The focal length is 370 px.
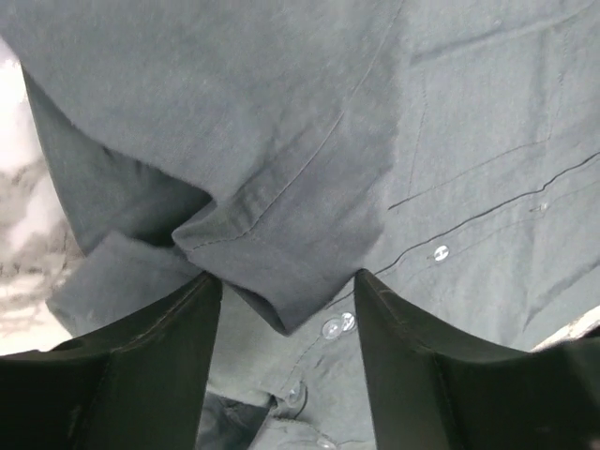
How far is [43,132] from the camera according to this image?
136mm

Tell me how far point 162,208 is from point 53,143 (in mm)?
46

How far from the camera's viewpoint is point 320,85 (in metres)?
0.165

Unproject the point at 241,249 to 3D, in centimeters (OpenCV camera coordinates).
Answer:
(-2.7, 0.9, 16.0)

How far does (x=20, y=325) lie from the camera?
17.5cm

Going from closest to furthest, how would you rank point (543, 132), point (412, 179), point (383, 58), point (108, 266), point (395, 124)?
point (108, 266) → point (383, 58) → point (395, 124) → point (412, 179) → point (543, 132)

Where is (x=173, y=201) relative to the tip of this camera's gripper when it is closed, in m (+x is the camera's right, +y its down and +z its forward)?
(-0.049, -0.031, 0.007)

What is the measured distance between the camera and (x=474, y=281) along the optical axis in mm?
297

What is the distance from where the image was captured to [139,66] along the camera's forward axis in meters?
0.129

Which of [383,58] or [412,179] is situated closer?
[383,58]

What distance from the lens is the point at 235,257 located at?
15.8 cm

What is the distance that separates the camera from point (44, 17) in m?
0.116

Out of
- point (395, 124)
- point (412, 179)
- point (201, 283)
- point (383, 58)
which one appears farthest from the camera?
point (412, 179)

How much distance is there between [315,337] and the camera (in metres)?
0.237

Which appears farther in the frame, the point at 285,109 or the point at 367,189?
the point at 367,189

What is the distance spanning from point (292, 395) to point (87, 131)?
0.655 ft

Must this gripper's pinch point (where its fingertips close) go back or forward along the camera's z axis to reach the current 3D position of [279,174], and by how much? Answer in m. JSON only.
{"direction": "forward", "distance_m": 0.020}

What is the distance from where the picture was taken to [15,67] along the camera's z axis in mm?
131

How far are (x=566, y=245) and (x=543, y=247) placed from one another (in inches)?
1.36

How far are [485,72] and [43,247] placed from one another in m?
0.243

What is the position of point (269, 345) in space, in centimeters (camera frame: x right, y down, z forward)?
(-1.9, 6.8, 21.6)

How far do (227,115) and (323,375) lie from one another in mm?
188

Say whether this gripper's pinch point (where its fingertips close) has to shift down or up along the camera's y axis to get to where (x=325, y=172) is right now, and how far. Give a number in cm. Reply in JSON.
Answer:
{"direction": "up", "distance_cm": 4.7}

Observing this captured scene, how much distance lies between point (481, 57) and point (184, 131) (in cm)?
16.5

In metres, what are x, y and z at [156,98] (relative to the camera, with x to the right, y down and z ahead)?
(-0.055, -0.049, 0.138)

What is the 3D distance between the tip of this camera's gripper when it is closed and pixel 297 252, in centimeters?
2.5
